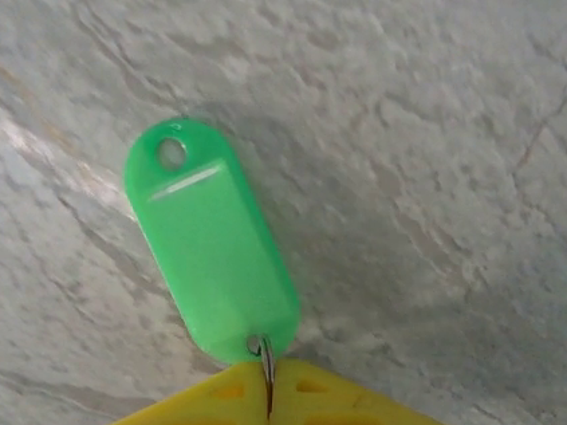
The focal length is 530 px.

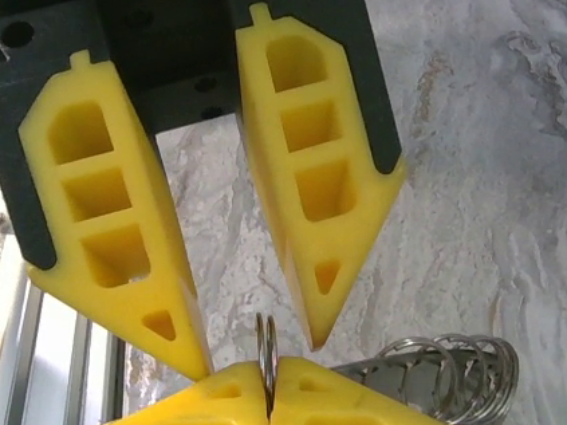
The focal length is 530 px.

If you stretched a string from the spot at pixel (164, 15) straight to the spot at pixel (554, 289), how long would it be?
22.9 cm.
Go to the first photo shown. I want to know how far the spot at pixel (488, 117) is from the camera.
9.1 cm.
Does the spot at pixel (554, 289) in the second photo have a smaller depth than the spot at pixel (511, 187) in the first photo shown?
No.
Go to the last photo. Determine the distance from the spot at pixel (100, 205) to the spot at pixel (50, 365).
19.7 cm.
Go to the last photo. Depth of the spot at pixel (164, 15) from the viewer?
11.5 cm.
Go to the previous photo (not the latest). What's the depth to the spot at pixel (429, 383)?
10.6 cm.
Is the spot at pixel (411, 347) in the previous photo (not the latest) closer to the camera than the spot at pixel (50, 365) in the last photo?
Yes.
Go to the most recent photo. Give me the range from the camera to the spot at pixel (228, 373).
8.6 cm.
